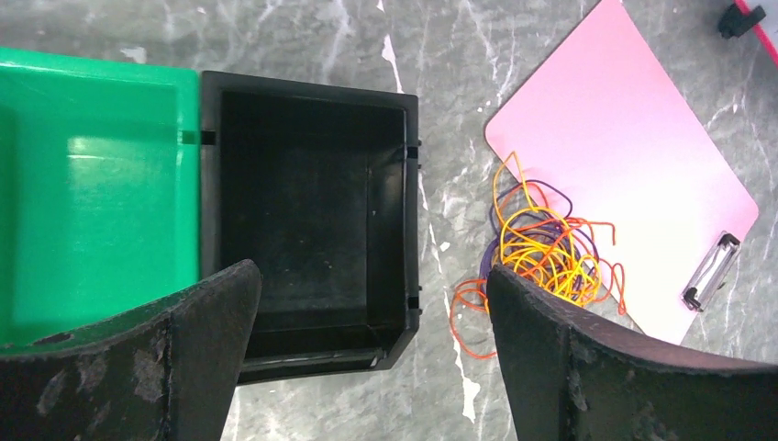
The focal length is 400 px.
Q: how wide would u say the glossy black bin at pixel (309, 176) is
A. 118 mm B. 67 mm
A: A
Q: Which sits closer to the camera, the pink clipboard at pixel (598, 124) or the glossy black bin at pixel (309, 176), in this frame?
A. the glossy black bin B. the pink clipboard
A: A
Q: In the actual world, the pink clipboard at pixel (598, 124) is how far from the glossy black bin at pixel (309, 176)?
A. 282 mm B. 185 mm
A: A
